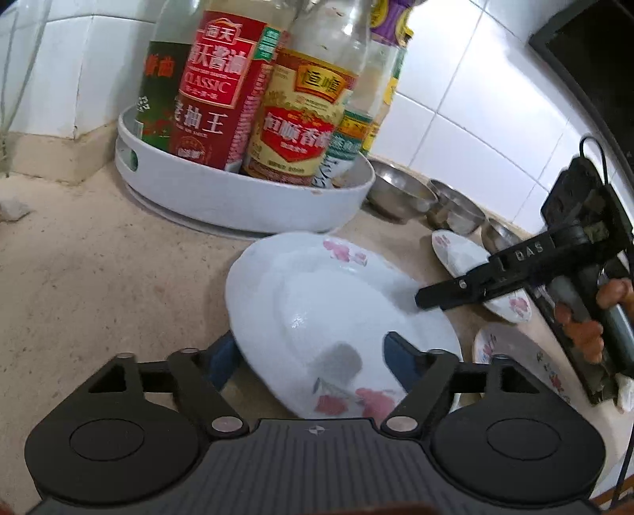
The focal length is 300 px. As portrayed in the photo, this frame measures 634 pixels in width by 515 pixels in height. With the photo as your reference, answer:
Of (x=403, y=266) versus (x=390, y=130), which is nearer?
(x=403, y=266)

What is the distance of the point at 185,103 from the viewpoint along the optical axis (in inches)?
6.57

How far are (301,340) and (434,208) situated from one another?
1.118ft

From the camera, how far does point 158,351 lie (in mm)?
139

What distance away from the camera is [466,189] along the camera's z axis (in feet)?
1.823

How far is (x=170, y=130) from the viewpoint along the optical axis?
207 mm

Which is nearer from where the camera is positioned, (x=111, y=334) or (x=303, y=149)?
(x=111, y=334)

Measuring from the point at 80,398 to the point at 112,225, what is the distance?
182 mm

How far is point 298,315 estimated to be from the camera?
17.0 cm

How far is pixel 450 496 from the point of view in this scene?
0.121 feet

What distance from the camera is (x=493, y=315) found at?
297mm

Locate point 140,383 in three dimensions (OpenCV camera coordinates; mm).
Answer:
(-52, 34, 71)

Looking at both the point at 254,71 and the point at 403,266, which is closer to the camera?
the point at 254,71

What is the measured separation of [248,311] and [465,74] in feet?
1.792

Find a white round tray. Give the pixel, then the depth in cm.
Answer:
(238,198), 20.5 cm

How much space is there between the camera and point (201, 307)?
173 mm

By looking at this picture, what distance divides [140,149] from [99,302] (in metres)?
0.122

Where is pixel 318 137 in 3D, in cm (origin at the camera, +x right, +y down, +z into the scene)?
(0.2, -9.5, 20.3)
